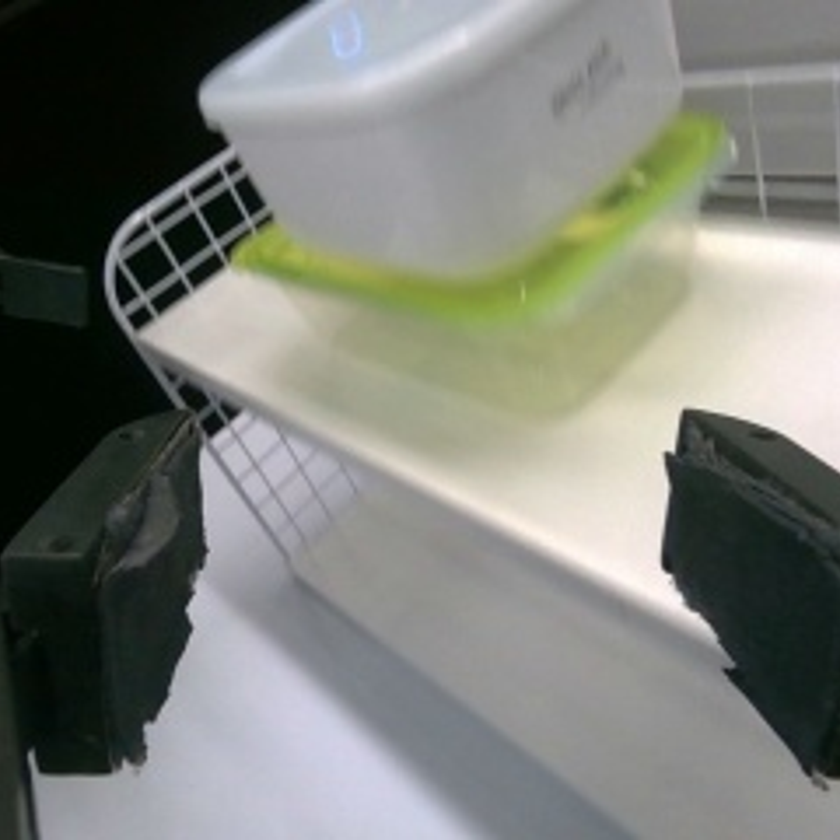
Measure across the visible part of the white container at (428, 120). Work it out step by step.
Physical size ≈ 12.4 cm
Opposite edges: (232, 140), (645, 140)
Size in pixels = 645 - 232 = 413 px
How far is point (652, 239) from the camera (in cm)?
21.8
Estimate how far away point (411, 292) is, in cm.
21.7
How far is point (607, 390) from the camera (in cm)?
23.3
